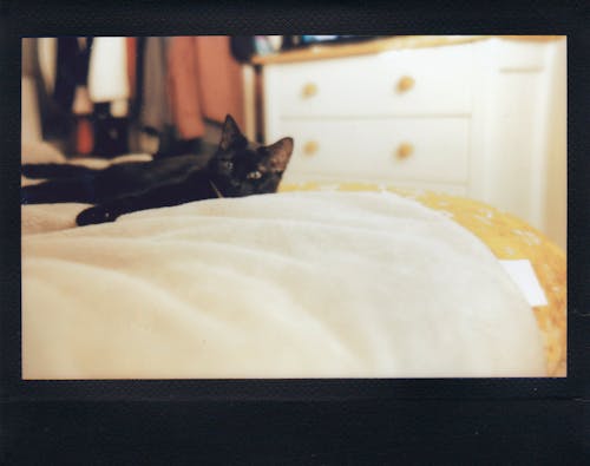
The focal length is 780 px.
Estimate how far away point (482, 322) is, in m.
2.120
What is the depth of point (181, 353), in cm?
215.2
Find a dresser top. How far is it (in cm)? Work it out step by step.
Position in the image: (385, 45)
Endpoints: (253, 59), (564, 35)
Apparent span = sqrt((564 - 253)^2 + (59 - 35)^2) = 312 px
Physical span ≈ 92.0 cm
Distance = focal length * physical span / apparent span = 780 * 92.0 / 312 = 230.0 cm
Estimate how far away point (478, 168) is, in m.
2.293
